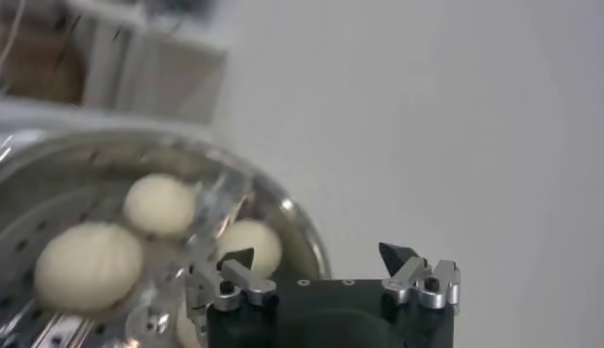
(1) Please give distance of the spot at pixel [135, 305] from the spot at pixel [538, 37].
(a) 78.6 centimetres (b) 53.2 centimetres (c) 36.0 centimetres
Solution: (b) 53.2 centimetres
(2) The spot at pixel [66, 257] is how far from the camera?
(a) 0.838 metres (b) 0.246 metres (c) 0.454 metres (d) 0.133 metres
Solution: (b) 0.246 metres
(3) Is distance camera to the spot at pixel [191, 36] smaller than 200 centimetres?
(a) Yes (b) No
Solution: (a) Yes
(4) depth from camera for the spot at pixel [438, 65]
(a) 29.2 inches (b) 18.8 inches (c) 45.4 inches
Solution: (b) 18.8 inches
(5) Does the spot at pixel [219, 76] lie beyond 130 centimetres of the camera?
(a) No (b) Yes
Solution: (a) No
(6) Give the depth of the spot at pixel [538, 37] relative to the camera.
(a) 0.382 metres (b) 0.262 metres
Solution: (a) 0.382 metres
